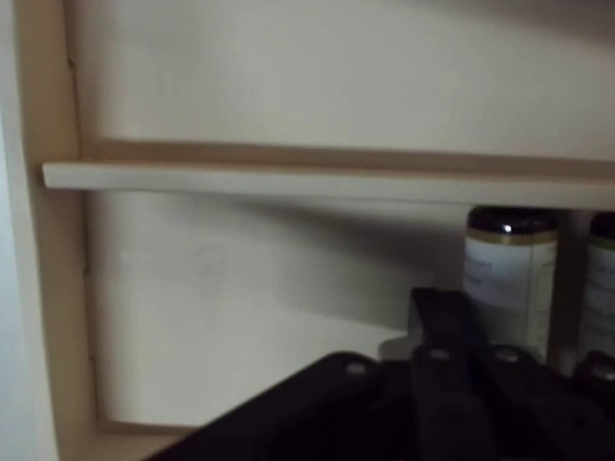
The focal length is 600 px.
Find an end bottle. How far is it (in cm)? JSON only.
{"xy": [511, 272], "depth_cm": 15.5}
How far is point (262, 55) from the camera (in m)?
0.17
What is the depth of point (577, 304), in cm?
18.0
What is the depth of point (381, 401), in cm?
12.2
